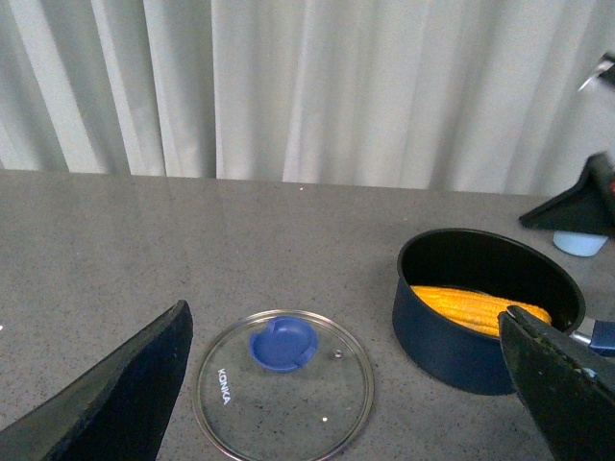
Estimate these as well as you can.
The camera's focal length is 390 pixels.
Say how far the tool tip is from the lid near 300,413.
Answer:
Approximately 26.4 cm.
Operator question: is the corn on the right of the gripper?
Answer:
Yep.
